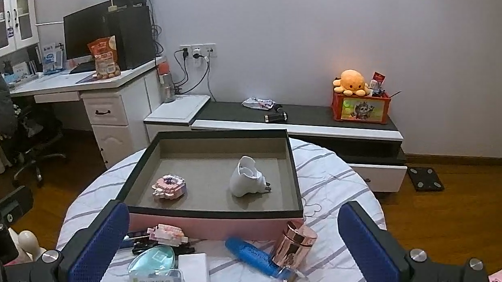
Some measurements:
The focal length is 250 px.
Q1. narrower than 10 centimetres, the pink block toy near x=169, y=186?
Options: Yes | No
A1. Yes

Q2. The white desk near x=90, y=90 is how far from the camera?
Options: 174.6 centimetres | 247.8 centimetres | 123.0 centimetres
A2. 123.0 centimetres

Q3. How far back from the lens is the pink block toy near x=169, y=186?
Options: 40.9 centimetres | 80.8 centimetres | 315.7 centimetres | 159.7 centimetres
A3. 40.9 centimetres

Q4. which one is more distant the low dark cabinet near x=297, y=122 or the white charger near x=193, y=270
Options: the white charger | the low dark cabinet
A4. the low dark cabinet

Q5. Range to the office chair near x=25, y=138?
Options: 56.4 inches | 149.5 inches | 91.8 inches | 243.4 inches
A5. 56.4 inches

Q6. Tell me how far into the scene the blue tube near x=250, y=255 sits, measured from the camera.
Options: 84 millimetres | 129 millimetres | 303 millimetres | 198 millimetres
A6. 303 millimetres

